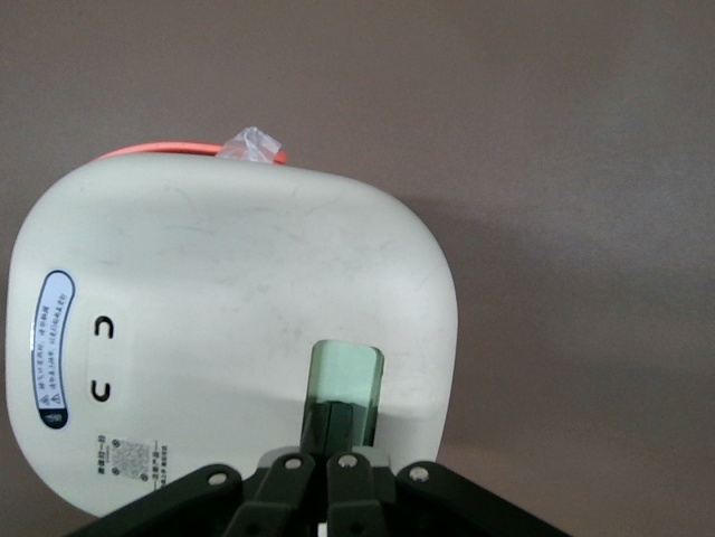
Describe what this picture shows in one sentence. A rounded white appliance with a pale green tab, a warning sticker and a printed code lies on a plain brownish-grey surface, with a black gripper reaching in from the bottom.
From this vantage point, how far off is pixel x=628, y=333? 31.4 cm.
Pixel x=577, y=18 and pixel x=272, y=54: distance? 22.0 cm.
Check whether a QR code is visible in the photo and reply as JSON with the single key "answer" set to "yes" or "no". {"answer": "yes"}
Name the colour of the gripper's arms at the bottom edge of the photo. Black
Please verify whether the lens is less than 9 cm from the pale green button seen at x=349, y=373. No.
